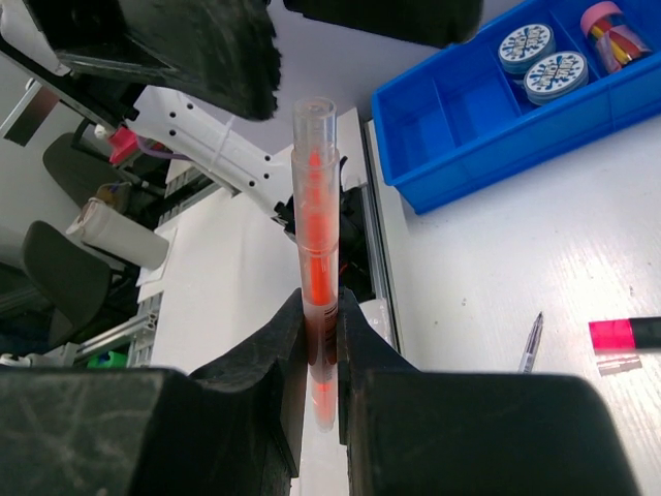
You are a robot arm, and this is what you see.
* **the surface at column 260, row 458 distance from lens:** 60 mm
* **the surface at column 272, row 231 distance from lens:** 733 mm
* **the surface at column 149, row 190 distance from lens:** 2508 mm
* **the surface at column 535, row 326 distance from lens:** 406 mm
